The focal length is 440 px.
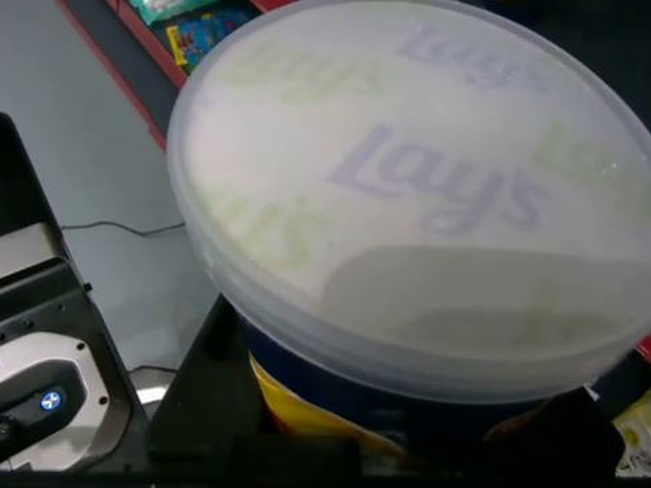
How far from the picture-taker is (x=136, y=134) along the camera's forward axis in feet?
5.104

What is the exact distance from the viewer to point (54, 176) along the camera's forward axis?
1.476 meters

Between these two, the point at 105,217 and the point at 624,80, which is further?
the point at 105,217

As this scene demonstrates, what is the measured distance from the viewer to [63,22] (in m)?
1.804

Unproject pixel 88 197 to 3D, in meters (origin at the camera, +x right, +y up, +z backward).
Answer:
(-0.765, 0.151, -1.443)

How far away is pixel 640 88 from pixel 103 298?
4.301 feet

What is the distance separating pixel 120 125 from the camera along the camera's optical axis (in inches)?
61.99

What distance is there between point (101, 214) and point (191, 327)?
1.628 feet

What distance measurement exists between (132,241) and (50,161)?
450mm

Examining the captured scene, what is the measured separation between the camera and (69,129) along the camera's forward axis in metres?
1.564

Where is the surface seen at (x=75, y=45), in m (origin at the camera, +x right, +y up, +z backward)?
(-0.982, 0.780, -1.749)

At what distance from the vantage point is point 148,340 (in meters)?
1.232

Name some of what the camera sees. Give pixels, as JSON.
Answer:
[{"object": "white lid", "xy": [431, 204]}]

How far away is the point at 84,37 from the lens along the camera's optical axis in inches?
68.47

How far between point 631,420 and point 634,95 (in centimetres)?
47.9

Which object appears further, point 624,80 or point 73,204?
point 73,204

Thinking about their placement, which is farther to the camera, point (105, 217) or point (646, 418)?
point (105, 217)

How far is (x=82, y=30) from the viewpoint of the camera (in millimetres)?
1740
